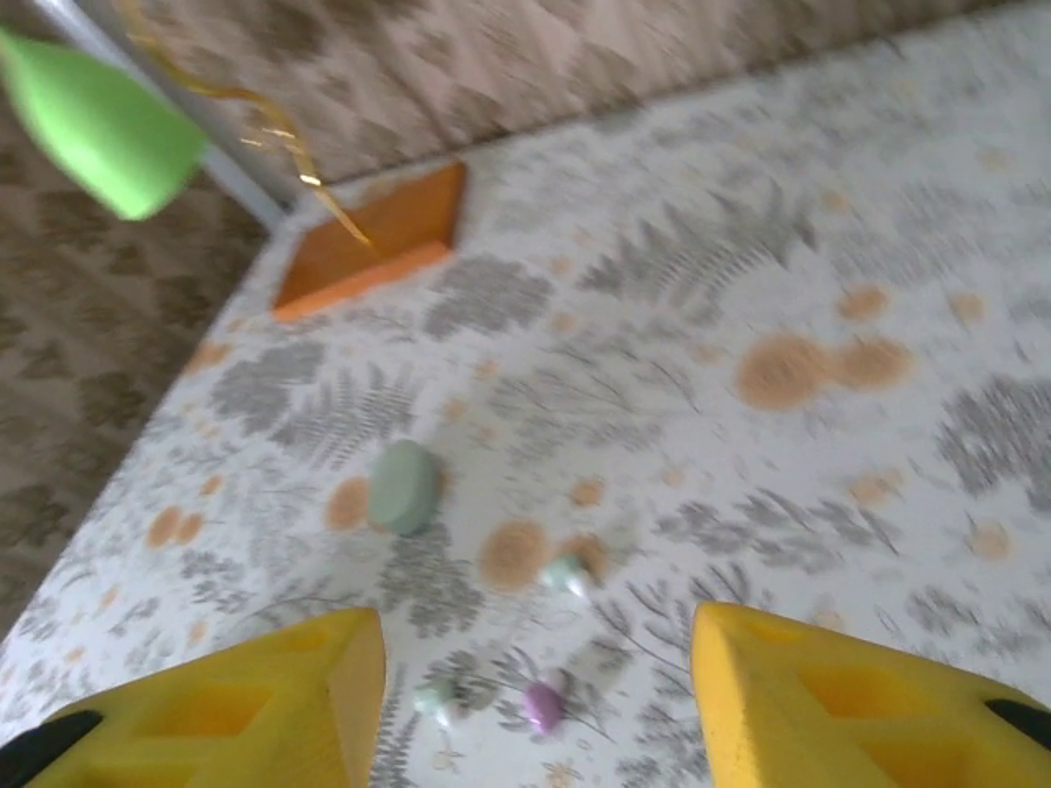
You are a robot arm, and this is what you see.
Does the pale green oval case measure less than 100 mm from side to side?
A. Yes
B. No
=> A
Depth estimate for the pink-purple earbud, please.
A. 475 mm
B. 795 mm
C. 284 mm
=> C
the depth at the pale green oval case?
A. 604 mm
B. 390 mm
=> B
